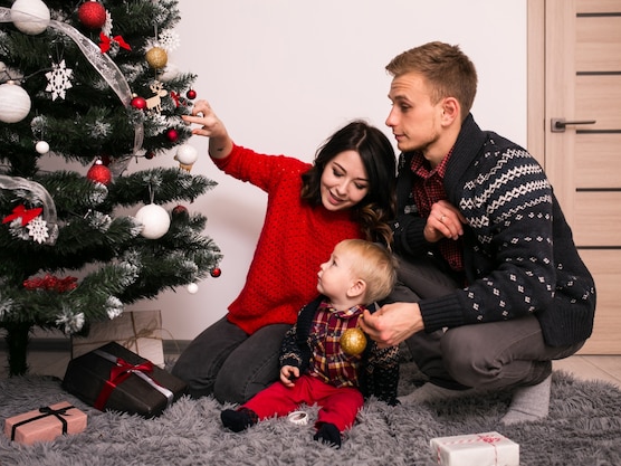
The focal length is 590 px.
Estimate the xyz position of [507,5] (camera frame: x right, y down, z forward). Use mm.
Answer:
(778, -899, 2317)

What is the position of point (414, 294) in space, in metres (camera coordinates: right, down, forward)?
(0.32, 0.19, 1.78)

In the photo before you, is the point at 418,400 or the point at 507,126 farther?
the point at 507,126

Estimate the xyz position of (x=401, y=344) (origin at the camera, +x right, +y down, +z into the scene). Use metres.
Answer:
(0.37, 0.45, 2.38)

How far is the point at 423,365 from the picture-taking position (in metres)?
1.68

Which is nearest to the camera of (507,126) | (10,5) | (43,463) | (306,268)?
(43,463)

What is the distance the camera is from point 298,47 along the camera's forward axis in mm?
2349

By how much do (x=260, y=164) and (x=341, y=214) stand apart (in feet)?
1.02

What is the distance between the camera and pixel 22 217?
4.34 ft

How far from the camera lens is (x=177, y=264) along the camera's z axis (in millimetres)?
1578

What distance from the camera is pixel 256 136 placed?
2376mm

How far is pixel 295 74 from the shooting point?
2.36m

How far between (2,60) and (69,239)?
467 mm

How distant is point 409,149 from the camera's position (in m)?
1.64

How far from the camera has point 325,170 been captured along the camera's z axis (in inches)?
70.3

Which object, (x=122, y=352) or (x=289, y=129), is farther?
(x=289, y=129)

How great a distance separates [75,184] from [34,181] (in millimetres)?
95

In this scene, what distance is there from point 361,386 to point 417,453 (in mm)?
393

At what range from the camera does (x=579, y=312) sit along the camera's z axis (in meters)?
1.52

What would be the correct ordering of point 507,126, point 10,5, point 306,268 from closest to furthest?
point 10,5 → point 306,268 → point 507,126

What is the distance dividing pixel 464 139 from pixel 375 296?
1.63 ft

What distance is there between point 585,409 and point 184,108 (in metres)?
1.41

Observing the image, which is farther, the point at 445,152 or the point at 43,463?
the point at 445,152
